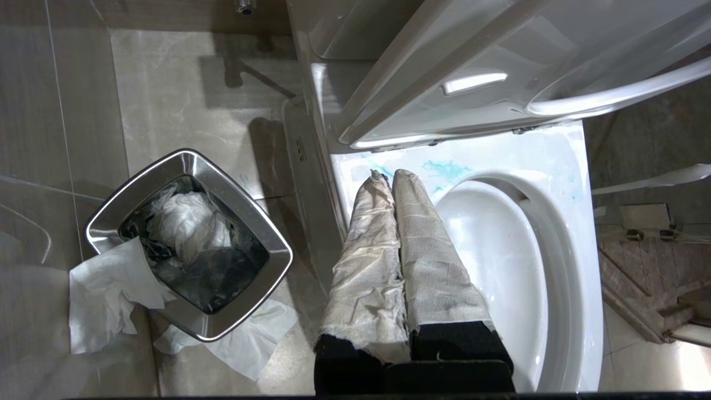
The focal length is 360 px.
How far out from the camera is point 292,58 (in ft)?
3.274
